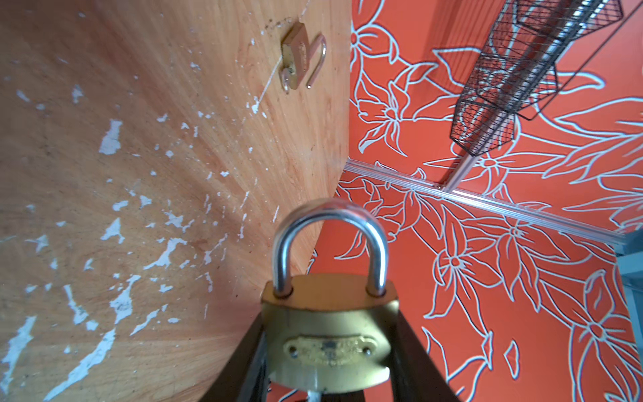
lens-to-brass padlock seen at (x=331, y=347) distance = 74 millimeters
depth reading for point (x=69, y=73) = 108 millimeters
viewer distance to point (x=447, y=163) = 765 millimeters
